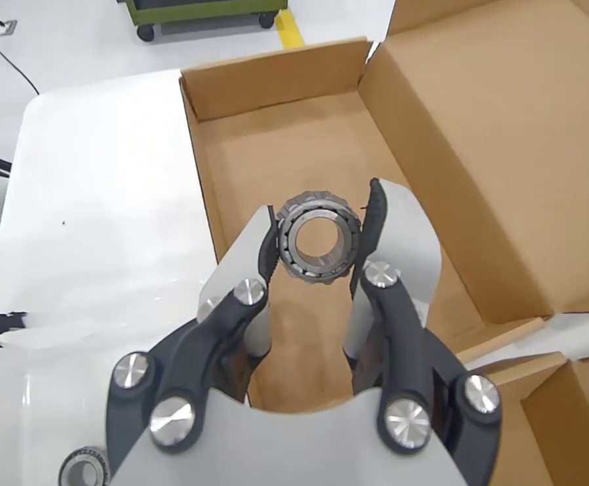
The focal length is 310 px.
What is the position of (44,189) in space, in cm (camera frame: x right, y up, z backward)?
(-26.5, 5.6, -32.5)

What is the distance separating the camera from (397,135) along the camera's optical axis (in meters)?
0.32

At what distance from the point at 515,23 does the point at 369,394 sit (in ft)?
1.28

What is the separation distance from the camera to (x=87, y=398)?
25.8 cm

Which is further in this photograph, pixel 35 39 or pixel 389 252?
pixel 35 39

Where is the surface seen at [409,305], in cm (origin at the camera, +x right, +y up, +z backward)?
(2.9, -1.6, -7.9)

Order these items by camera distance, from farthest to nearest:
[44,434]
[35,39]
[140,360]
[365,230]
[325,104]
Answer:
[35,39]
[325,104]
[44,434]
[365,230]
[140,360]

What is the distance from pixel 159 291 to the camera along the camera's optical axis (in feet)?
0.94

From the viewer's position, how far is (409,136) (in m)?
0.30

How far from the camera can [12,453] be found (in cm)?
24.3

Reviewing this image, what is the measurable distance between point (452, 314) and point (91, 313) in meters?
0.31

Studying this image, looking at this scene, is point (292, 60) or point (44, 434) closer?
point (44, 434)

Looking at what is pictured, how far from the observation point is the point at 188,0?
113.6cm

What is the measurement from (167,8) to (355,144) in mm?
1259

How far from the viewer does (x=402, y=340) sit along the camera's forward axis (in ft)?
0.24

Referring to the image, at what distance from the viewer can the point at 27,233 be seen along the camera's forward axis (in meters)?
0.31

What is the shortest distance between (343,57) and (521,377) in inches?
12.86
